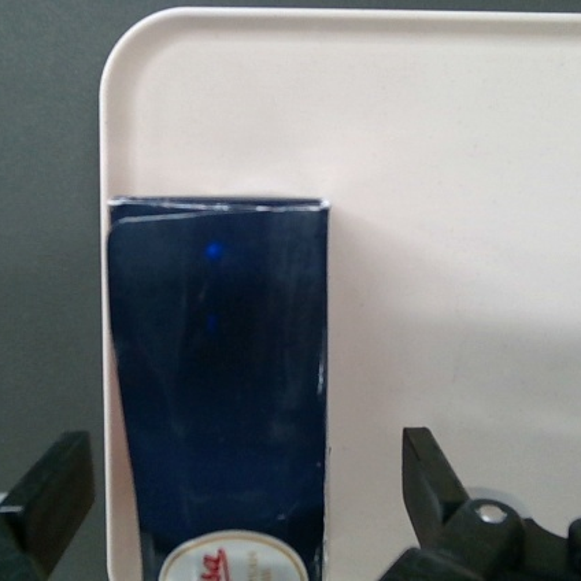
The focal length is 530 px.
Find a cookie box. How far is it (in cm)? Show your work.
Location: (221, 382)
Edges: (115, 388), (325, 390)
Span in pixels = √((325 − 115)² + (390 − 388)²) = 210 px
Real span ≈ 6.6 cm
Distance = focal length × real span ÷ span in pixels = 530 × 6.6 ÷ 210 = 16.7 cm
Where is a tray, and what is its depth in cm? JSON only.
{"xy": [496, 224], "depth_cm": 21.3}
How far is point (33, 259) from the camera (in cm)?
22.4
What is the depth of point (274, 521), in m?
0.170
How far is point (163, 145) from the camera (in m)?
0.214
